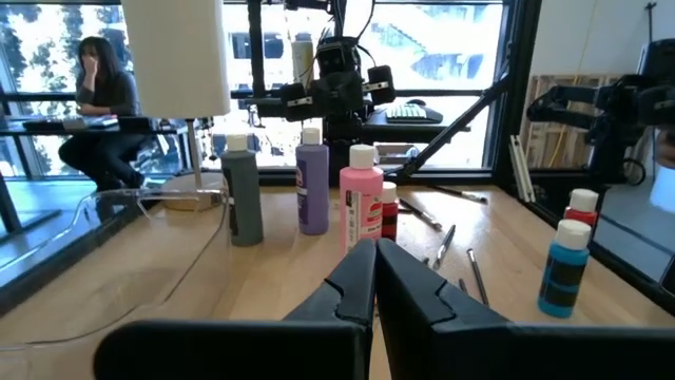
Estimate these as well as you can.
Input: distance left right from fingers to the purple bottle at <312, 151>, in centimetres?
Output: 5.2 centimetres to the left
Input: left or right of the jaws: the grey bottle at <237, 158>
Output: left
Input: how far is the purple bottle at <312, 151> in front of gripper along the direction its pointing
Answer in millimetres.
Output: 382 millimetres
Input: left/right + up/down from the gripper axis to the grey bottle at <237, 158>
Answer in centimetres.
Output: 15.0 centimetres to the left, then 5.8 centimetres down
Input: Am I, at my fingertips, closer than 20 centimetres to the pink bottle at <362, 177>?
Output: no
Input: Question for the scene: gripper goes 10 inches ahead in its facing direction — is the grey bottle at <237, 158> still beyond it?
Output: yes
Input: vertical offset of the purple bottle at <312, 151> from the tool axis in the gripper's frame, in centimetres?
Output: 5.5 centimetres down
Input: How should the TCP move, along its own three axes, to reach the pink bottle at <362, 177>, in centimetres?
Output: 1.2 centimetres to the right, then 5.6 centimetres down, then 25.9 centimetres forward
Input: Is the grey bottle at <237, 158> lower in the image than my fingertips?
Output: no
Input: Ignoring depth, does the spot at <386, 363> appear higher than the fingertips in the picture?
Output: no
